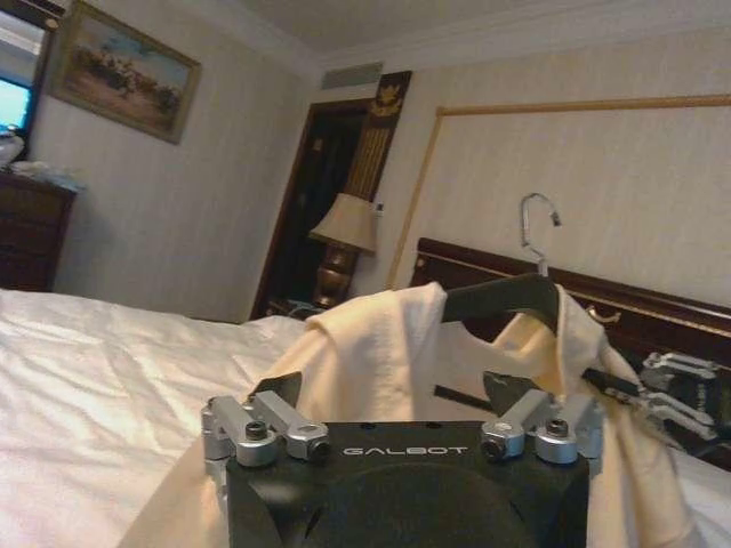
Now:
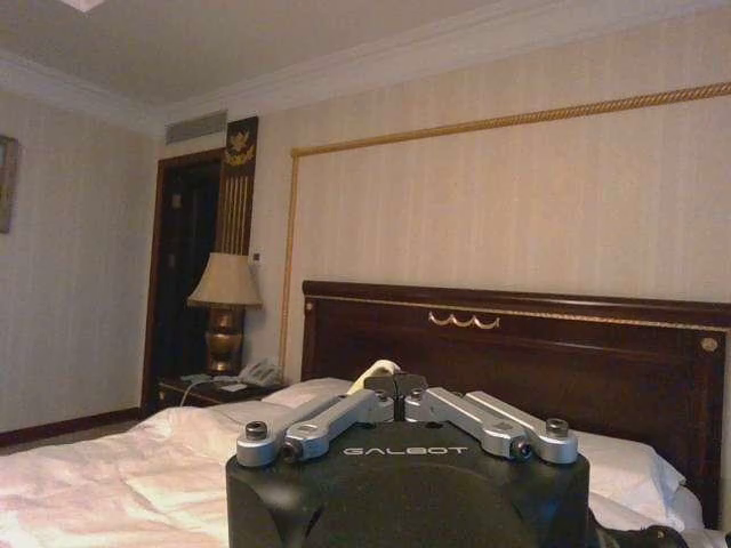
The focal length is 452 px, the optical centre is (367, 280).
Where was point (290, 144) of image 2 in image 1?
[437, 102]
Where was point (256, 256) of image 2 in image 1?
[379, 206]
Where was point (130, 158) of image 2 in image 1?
[287, 97]
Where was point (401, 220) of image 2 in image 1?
[534, 194]
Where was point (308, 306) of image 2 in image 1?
[420, 263]
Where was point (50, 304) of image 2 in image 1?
[196, 214]
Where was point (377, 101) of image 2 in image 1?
[538, 66]
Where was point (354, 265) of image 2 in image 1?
[474, 231]
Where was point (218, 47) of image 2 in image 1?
out of view
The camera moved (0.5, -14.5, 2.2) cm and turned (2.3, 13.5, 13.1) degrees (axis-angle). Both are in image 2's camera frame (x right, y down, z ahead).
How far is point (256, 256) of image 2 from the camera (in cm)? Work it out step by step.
In image 1: (379, 206)
Lens distortion: small
With the camera's turn undone = (379, 206) rotated by (-2.3, -13.5, -13.1) degrees = (257, 234)
Disparity in y = 234 − 256 = -22 px
Pixels from centre = 234 − 280 = -46 px
Depth = (focal length × move down − pixels from centre × move ahead) / disparity = (452 × (-14.5) − (-46) × 2.2) / (-22) = (-6554 − (-101.2)) / (-22) = -6452.8 / (-22) = 293.3 cm
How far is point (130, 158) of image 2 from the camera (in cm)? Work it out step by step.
In image 1: (287, 97)
Lens distortion: small
With the camera's turn undone = (287, 97) rotated by (-2.3, -13.5, -13.1) degrees = (132, 140)
Disparity in y = 140 − 158 = -18 px
Pixels from centre = 140 − 280 = -140 px
Depth = (focal length × move down − pixels from centre × move ahead) / disparity = (452 × (-14.5) − (-140) × 2.2) / (-18) = (-6554 − (-308)) / (-18) = -6246 / (-18) = 347.0 cm
